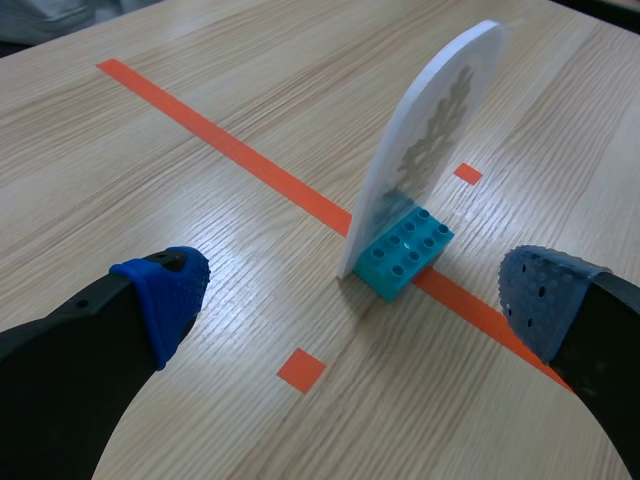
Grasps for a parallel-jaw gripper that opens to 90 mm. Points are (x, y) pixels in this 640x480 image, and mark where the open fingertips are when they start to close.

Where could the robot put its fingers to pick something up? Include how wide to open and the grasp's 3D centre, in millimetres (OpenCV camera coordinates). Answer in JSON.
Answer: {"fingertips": [[403, 85], [470, 128]], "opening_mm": 37, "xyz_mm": [49, -62, 172]}

